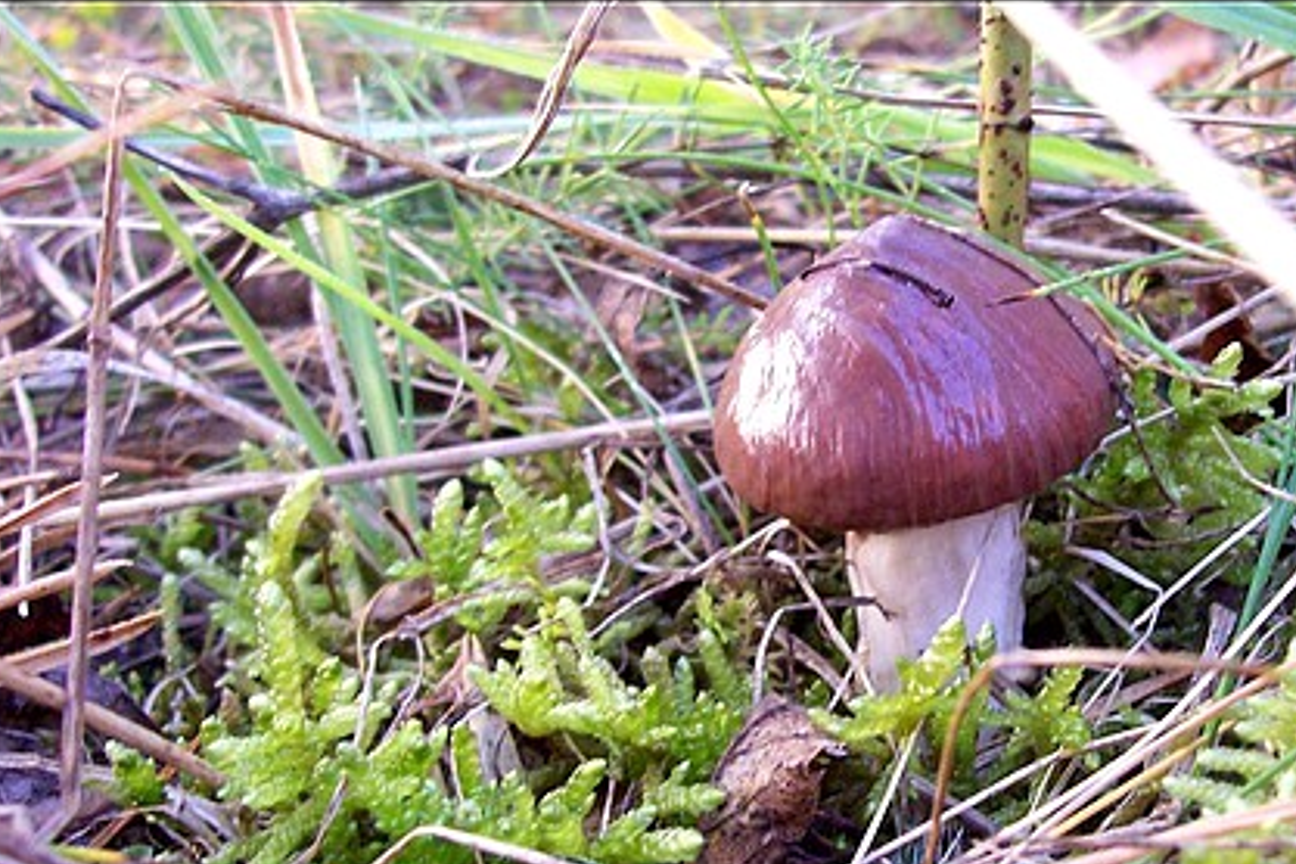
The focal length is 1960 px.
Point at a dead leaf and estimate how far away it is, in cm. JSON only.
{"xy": [759, 806], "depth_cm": 23.6}
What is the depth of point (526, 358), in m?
0.332
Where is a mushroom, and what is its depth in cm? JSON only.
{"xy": [918, 421], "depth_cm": 22.7}
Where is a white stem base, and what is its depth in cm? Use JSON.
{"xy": [937, 585], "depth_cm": 25.6}
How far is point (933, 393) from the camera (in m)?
0.228
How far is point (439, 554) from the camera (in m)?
0.282
